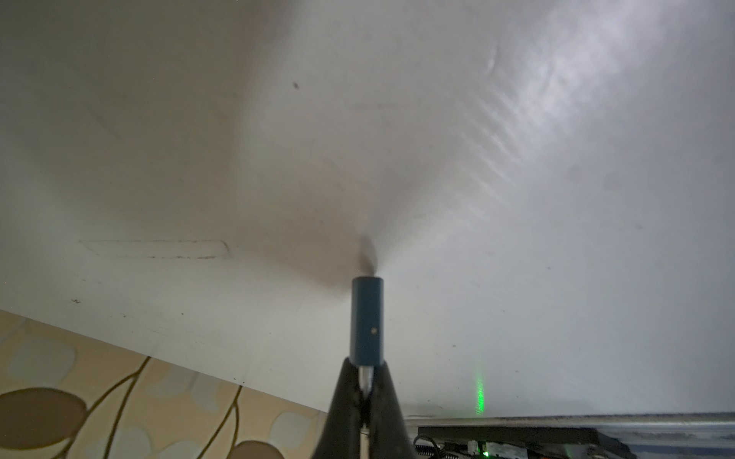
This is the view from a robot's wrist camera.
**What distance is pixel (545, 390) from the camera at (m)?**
It's 0.16 m away.

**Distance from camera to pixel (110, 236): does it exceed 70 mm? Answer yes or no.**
Yes.

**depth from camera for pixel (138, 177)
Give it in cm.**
Approximately 9 cm.

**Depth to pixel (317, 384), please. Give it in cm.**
Estimated at 27 cm.

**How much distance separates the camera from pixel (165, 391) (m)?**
Maybe 0.38 m.

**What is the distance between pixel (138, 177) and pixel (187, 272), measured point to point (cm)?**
Approximately 6 cm.

